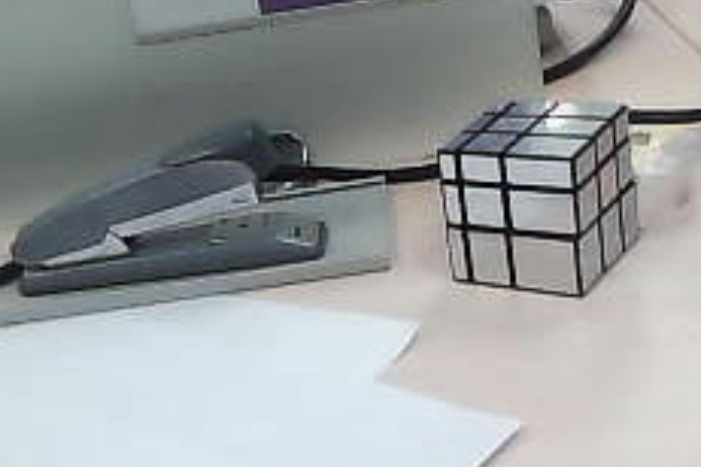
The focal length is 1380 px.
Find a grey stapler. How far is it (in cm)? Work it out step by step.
Position in the image: (192, 213)
Edges: (158, 160), (174, 277)
Span in pixels = √((174 - 158)² + (277 - 160)²) = 118 px
Real span ≈ 5.2 cm
Depth = focal length · real span / span in pixels = 1380 · 5.2 / 118 = 60.8 cm
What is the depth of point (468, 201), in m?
0.535
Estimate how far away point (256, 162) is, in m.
0.608
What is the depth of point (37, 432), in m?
0.499
